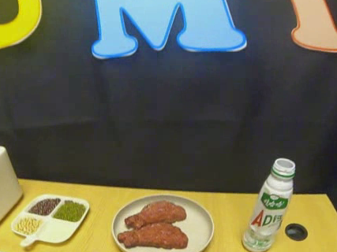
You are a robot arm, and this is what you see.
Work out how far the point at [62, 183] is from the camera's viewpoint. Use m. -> 0.68
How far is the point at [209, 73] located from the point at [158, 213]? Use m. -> 0.37
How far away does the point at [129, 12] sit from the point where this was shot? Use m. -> 0.55
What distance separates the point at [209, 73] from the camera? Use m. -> 0.58
